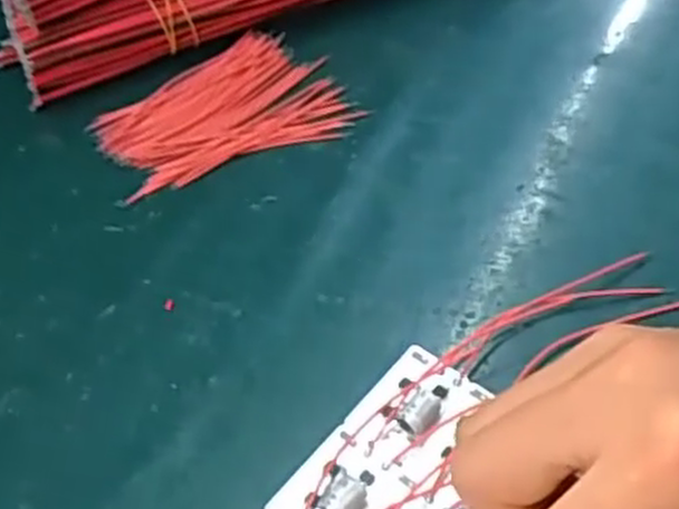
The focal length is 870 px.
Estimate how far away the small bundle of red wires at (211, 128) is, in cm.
40.5
